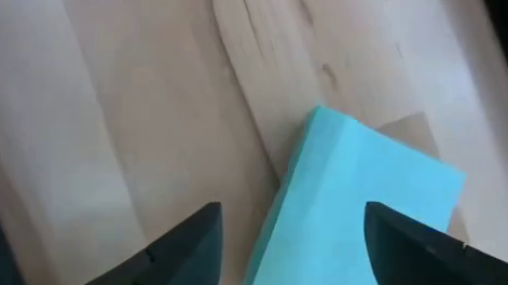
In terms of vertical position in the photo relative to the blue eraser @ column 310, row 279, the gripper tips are further up.
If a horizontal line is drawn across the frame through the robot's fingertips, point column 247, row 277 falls below it.
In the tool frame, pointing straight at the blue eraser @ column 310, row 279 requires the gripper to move down.
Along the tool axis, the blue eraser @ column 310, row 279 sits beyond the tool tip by 0.6 cm.
